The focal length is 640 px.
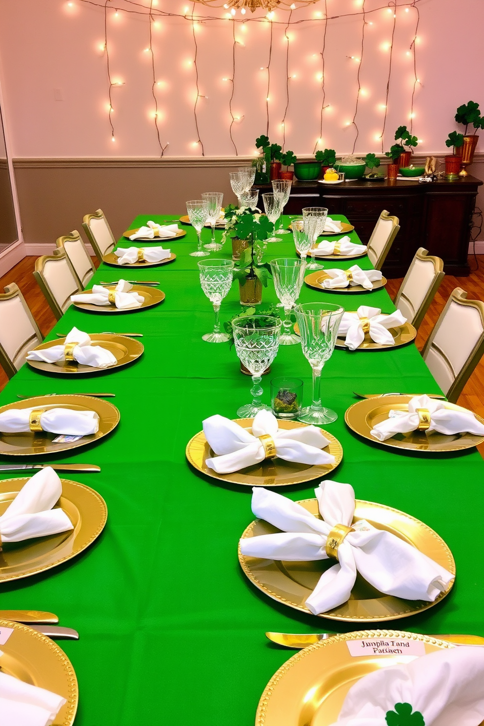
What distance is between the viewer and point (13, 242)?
523 cm

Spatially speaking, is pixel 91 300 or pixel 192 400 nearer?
pixel 192 400

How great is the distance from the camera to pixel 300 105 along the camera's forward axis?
4.82 metres

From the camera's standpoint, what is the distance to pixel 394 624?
761 mm

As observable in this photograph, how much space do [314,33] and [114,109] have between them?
1.59 metres

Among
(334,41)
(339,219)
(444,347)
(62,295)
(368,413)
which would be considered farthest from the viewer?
(334,41)

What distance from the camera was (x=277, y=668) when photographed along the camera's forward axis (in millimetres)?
713

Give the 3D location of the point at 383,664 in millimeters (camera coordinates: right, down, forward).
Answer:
(153, 326, 690)

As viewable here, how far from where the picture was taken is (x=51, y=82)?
15.9ft

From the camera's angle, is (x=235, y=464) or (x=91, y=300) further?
(x=91, y=300)

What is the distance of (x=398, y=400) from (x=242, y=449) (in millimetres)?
409

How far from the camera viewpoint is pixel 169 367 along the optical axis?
159cm

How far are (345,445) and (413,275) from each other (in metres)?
1.30

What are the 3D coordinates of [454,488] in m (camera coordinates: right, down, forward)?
(0.35, 0.21, 1.06)

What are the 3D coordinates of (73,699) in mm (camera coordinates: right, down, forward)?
(-175, 349, 662)

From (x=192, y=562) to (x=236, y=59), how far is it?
4.57 meters

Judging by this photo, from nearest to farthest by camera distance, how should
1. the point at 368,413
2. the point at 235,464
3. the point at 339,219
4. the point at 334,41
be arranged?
the point at 235,464
the point at 368,413
the point at 339,219
the point at 334,41

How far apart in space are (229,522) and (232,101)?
444 cm

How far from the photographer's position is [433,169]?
464cm

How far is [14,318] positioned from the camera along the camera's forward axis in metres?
1.95

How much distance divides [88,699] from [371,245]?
9.18ft

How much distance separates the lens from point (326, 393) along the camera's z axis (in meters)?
1.43

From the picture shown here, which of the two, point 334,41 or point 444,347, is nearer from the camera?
point 444,347
